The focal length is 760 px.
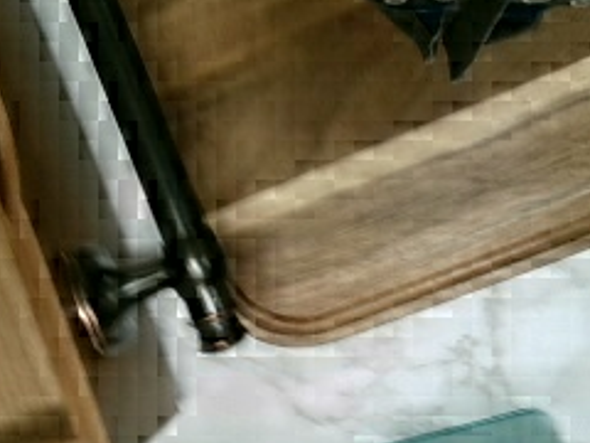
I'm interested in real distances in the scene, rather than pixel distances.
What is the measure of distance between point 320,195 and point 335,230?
0.020 m

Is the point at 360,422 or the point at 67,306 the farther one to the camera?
the point at 360,422

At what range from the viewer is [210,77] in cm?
40.8

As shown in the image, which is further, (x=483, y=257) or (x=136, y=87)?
(x=483, y=257)

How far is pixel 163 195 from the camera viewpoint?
1.121ft

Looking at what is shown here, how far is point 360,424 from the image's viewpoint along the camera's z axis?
0.417 m

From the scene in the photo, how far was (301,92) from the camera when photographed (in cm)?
40.3

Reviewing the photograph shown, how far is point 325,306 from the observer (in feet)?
1.327

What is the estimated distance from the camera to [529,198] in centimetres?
39.1

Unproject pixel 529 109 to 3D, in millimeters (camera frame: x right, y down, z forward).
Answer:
(121, -58, 389)

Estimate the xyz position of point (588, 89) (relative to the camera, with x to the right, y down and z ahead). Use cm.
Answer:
(15.0, -6.7, 38.5)

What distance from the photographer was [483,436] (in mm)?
390

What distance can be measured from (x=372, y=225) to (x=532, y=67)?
11.5cm

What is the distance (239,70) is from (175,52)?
0.037m

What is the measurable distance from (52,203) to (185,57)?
0.114 metres

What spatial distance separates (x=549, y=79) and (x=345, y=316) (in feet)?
0.530

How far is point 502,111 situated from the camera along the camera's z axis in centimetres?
39.1

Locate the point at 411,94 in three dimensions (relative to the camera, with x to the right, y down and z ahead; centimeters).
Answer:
(6.1, -6.7, 39.6)

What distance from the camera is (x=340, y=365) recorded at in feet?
1.365

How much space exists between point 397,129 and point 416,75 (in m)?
0.030

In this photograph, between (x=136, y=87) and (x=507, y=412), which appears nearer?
(x=136, y=87)
